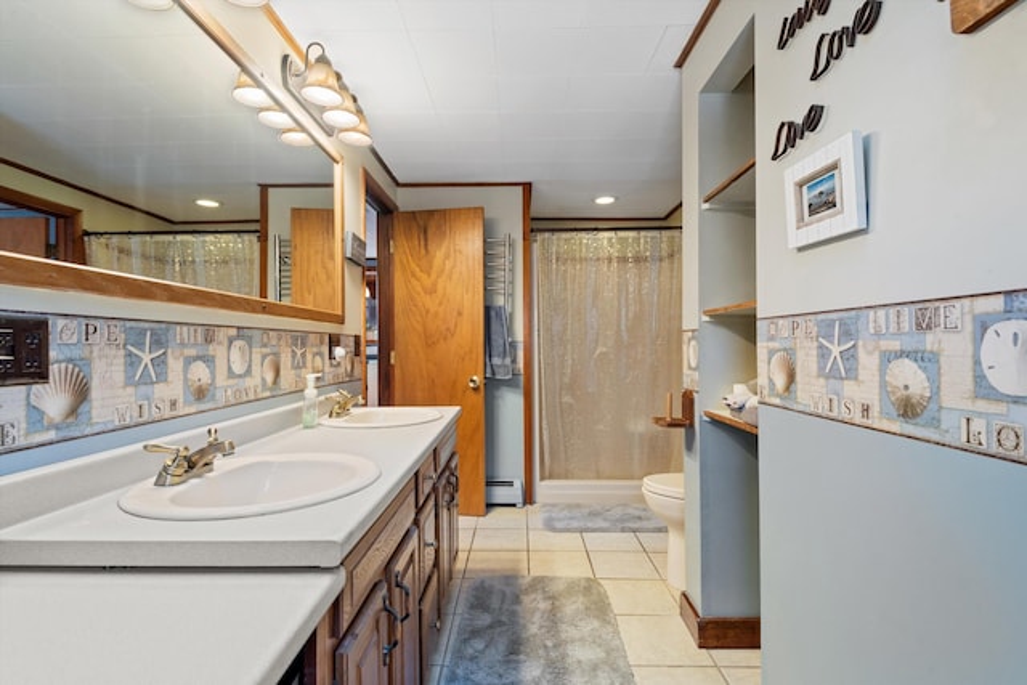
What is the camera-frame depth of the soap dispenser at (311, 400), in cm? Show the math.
Edges: (311, 372), (309, 428)
Physical size parallel to the image plane ≈ 19.2 cm
Apparent size = √((311 − 309)² + (428 − 372)²) = 56 px
Focal length ≈ 470 px
Distance from the camera = focal length × physical size / apparent size = 470 × 19.2 / 56 = 161.1 cm
